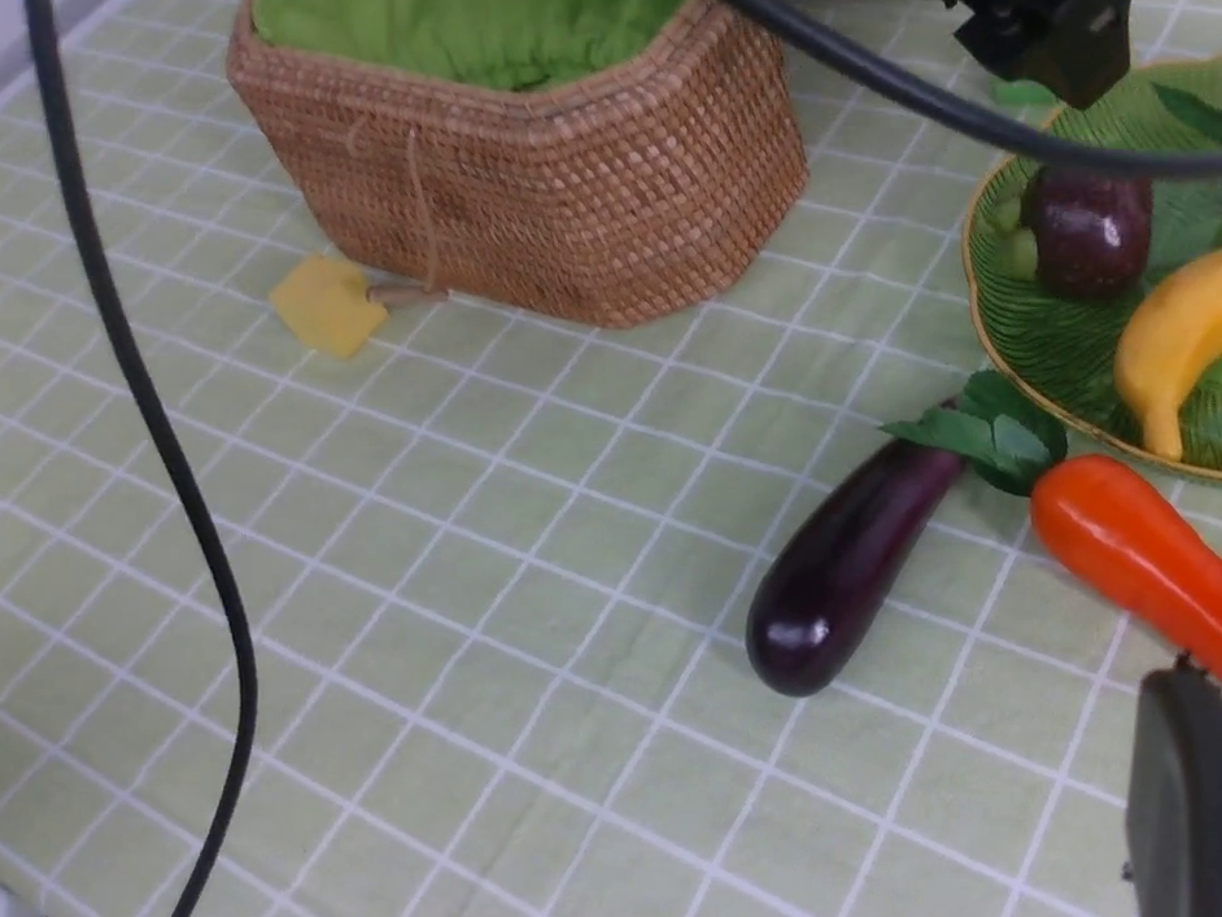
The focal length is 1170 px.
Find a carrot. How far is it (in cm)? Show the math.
Location: (1150, 568)
Edge pixels: (1142, 620), (1203, 539)
Span in the image = √((1203 - 1142)² + (620 - 539)²) = 101 px
True span ≈ 3.6 cm
Distance = focal length · true span / span in the image = 1170 · 3.6 / 101 = 41.7 cm
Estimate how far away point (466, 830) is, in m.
0.443
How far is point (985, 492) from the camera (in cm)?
48.5
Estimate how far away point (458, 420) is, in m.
0.575
